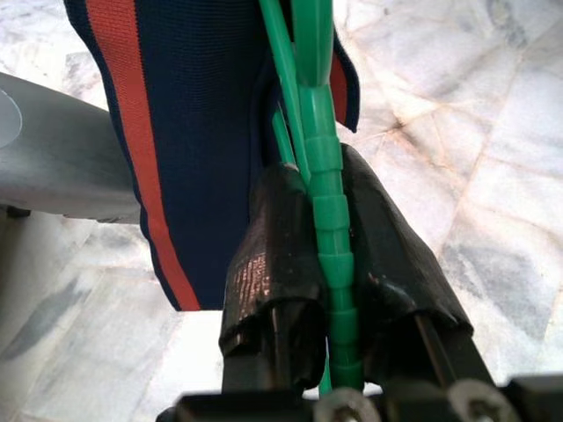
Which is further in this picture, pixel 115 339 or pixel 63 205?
pixel 115 339

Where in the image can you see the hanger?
[310, 53]

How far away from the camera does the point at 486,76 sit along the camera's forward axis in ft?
3.290

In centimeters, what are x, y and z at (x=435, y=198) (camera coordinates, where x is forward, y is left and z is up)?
(86.9, -38.3, 2.3)

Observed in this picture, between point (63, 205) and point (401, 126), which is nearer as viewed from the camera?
point (63, 205)

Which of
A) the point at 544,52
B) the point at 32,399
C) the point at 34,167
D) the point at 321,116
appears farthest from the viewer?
the point at 544,52

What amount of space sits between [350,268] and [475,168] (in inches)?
38.10

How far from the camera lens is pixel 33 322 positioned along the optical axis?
33.49 inches

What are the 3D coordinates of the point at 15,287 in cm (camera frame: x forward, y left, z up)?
(88.6, 66.4, -20.0)

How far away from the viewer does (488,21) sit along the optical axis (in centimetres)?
108.8

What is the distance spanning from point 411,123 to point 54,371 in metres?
1.071

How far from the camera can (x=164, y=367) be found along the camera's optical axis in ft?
2.546

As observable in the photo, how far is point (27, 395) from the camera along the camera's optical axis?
79.5 cm

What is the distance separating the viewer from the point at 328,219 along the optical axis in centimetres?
6.2

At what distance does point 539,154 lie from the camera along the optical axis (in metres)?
0.892

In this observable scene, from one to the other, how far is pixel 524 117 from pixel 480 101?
0.117 meters

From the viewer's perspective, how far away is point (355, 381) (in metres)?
0.062

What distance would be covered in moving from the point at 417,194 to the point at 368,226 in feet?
2.879
